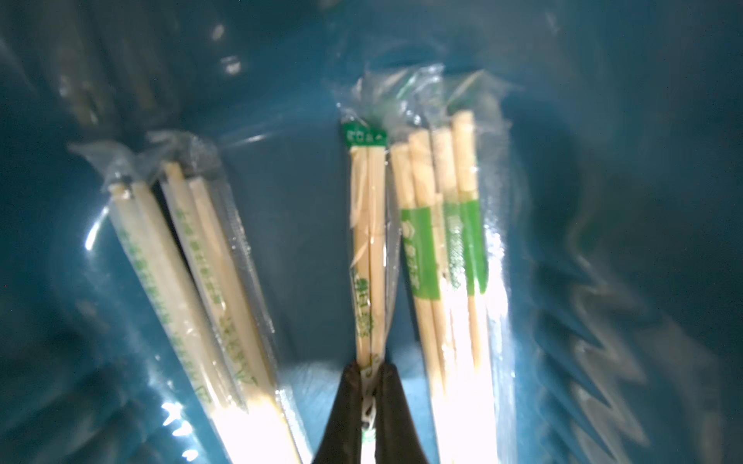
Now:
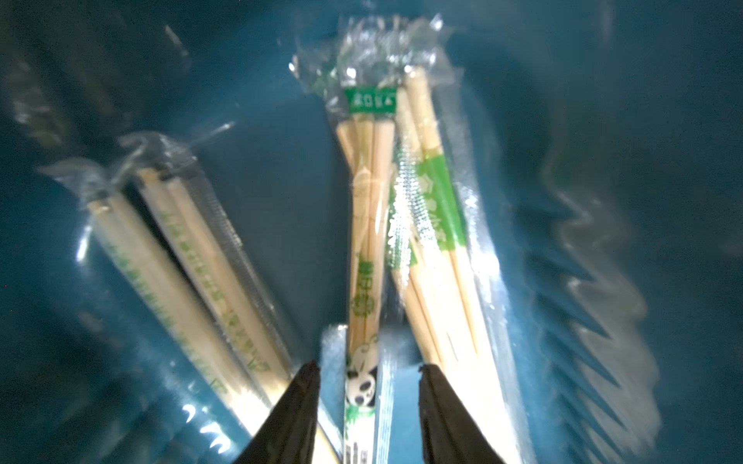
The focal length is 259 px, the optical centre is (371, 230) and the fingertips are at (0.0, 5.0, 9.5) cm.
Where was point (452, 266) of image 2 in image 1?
[468, 309]
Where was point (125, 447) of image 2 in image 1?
[93, 445]
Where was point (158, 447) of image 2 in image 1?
[128, 450]
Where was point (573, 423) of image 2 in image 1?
out of view
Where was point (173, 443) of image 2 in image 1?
[145, 446]
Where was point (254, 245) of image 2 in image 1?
[262, 256]
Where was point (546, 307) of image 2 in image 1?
[551, 367]
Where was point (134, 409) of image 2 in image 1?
[111, 403]
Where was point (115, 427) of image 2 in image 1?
[88, 422]
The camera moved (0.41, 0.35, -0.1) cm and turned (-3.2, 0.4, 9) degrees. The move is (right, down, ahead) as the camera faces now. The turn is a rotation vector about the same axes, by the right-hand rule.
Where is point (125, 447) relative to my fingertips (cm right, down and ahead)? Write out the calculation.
Same point in image 1: (93, 445)
Lens distortion: small, but non-square pixels can throw off triangulation
Depth: about 8.2 cm
Right of the camera: about -7.8 cm
Down from the camera: about 6.4 cm
Offset = (right, down, depth) - fingertips = (-7.8, 6.4, 8.2) - (0.0, 5.0, 9.5) = (-7.8, 1.4, -1.3) cm
Between the fingers? no
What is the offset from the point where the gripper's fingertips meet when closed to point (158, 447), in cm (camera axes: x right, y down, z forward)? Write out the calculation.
Same point in image 1: (128, 450)
Lens distortion: small, but non-square pixels can throw off triangulation
Depth: about 9.0 cm
Right of the camera: about -7.4 cm
Down from the camera: about 7.1 cm
Offset = (right, down, depth) - fingertips = (-7.4, 7.1, 9.0) - (0.0, 5.0, 9.5) = (-7.4, 2.1, -0.5) cm
Between the fingers? no
